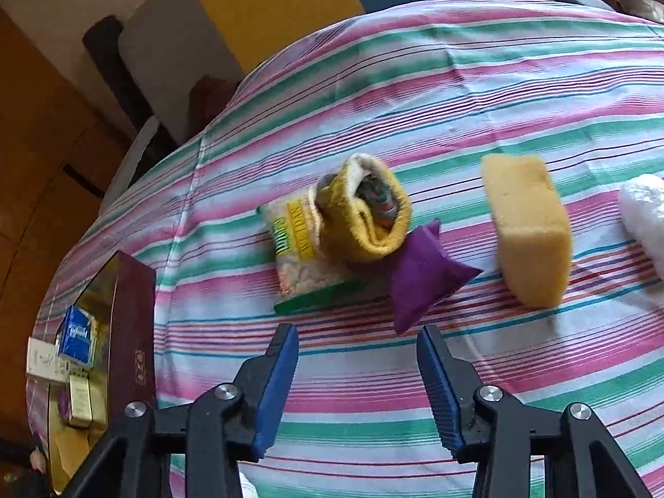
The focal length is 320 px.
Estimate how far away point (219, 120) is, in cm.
39.2
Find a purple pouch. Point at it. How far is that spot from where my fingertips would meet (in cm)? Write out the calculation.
Where the fingertips would meet: pixel (357, 334), depth ≈ 12.9 cm
Purple pouch: pixel (423, 279), depth ≈ 16.0 cm
Forward = object depth - fingertip depth = 16.0 - 12.9 = 3.1 cm
Right of the fingertips ≈ 3.4 cm
Down from the fingertips ≈ -2.0 cm
Straight-line distance = √(forward² + right² + down²) = √(3.1² + 3.4² + (-2.0)²) = 5.0 cm
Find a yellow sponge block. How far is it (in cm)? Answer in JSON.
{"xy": [527, 228], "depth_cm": 11.7}
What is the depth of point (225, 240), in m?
0.285
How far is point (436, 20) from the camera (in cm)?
27.8
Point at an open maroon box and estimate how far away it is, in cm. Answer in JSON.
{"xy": [129, 336], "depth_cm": 23.6}
